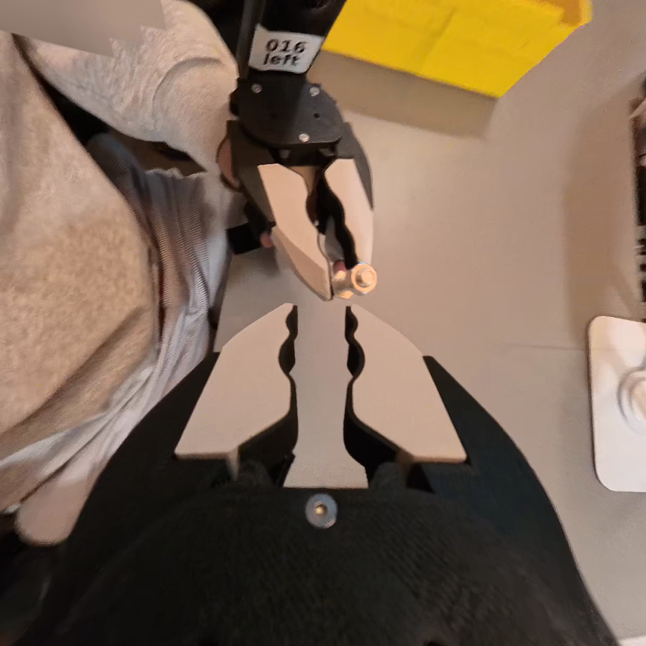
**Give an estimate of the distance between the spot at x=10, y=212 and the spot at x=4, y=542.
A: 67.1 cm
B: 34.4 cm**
B

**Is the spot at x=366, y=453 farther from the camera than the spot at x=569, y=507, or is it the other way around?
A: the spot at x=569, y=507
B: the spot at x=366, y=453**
A

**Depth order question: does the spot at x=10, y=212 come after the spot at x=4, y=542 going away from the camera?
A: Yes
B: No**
B

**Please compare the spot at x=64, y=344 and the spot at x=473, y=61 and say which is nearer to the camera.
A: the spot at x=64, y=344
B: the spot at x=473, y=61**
A

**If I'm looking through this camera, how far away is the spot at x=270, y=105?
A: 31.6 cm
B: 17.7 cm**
B

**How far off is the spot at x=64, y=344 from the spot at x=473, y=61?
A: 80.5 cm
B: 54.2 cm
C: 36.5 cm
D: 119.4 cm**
B

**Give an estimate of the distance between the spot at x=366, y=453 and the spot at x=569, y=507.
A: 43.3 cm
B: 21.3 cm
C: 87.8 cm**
A

